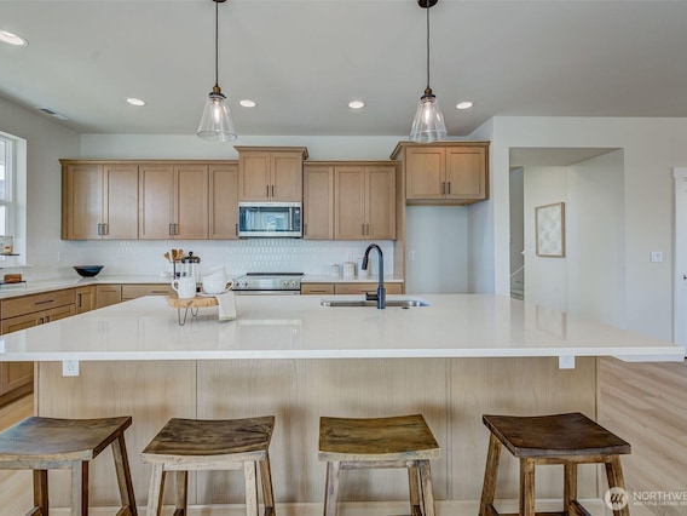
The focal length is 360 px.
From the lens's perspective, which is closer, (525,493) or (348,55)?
(525,493)

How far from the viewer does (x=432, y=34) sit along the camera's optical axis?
2.40m

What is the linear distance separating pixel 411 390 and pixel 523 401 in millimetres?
501

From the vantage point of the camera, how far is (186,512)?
1550 mm

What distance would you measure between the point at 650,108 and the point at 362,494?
4489 millimetres

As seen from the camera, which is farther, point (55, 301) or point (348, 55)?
point (55, 301)

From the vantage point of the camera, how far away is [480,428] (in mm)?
1679

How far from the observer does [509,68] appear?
2895 millimetres

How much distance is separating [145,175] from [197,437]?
149 inches

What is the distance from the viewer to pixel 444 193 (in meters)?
3.99

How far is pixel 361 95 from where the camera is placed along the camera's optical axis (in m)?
3.33

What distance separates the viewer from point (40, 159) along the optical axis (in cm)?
378

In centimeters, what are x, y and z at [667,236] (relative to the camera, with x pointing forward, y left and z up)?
(410, -350, 23)

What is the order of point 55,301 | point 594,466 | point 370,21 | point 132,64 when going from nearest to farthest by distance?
point 594,466 → point 370,21 → point 132,64 → point 55,301

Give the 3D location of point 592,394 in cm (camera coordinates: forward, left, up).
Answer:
(169, -112, -61)

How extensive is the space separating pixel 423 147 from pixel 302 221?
1.55 metres

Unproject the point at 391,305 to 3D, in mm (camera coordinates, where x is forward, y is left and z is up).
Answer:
(2260, -292, -295)

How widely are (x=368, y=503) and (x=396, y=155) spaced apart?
11.4 ft

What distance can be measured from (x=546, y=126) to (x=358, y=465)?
4054mm

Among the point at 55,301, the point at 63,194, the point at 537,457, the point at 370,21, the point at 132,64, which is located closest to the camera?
the point at 537,457

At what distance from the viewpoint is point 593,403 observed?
1687 millimetres

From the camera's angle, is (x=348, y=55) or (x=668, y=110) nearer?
(x=348, y=55)

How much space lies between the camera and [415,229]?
15.2ft
